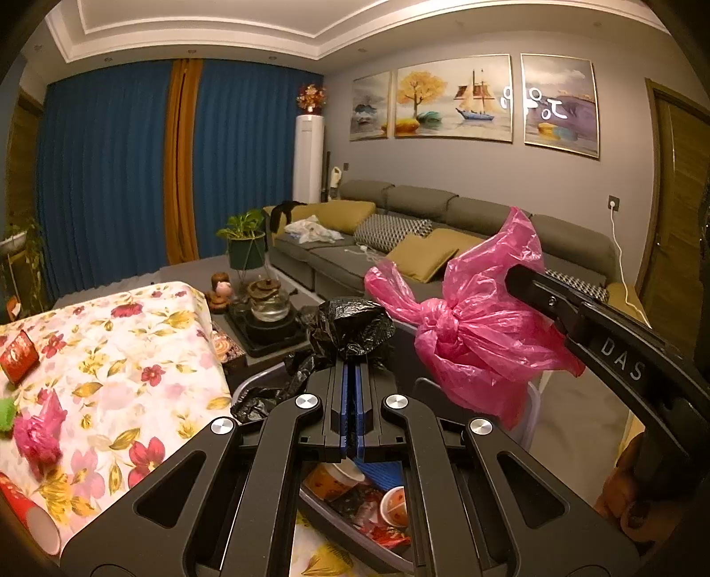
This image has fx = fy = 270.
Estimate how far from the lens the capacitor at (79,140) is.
Not in view
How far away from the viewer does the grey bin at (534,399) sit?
Roughly 20.5 centimeters
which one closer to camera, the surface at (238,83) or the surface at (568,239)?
The surface at (568,239)
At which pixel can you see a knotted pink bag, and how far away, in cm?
(479,328), 11.8 centimeters
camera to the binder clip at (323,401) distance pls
Not found
